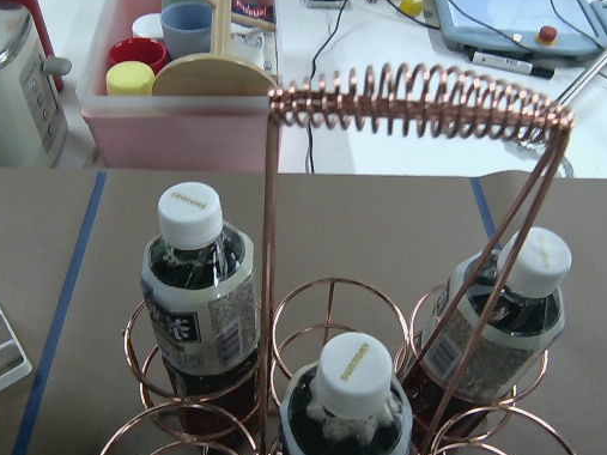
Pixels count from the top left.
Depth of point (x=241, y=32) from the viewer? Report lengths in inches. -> 30.4in.
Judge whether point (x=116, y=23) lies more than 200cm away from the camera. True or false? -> False.
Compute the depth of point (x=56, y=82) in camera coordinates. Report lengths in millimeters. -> 776mm.
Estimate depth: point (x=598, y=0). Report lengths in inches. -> 43.1in.
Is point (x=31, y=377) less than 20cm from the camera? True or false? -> False.
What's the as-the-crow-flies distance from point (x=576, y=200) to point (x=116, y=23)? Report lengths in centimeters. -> 64.8cm.
